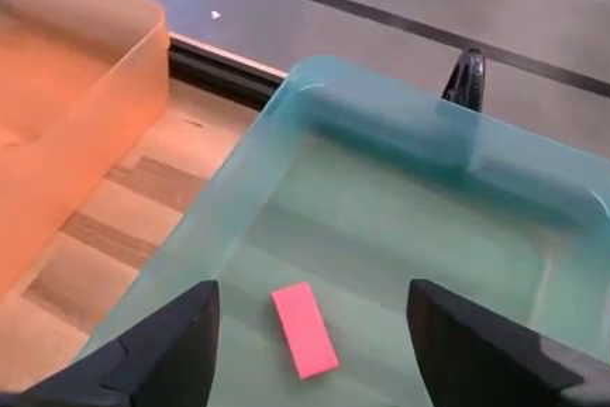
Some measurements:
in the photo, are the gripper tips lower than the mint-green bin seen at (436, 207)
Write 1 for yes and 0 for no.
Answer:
1.
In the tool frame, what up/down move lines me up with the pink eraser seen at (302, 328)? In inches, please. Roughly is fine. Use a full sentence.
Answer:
The up/down offset of the pink eraser seen at (302, 328) from the tool axis, in the tool frame, is 3 in down.
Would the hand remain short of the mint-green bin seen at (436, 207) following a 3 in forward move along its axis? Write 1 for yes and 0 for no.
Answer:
1
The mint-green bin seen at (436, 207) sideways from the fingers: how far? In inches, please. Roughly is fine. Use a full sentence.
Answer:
The sideways correction needed to align the end effector with the mint-green bin seen at (436, 207) is 4 in right.
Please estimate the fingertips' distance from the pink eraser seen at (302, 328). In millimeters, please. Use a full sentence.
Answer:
Right now, the pink eraser seen at (302, 328) is 138 mm from the gripper tips.
